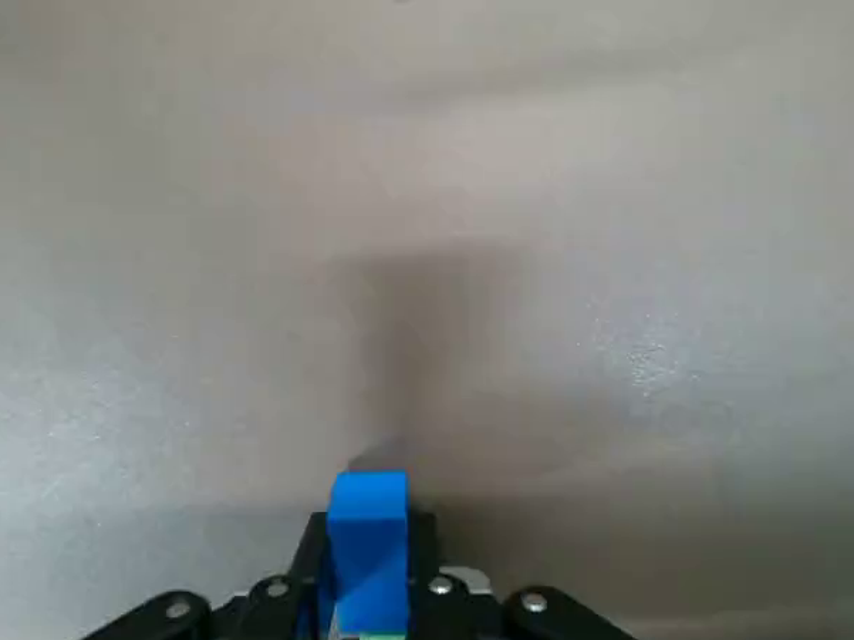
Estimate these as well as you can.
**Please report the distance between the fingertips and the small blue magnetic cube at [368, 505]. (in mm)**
around 28 mm

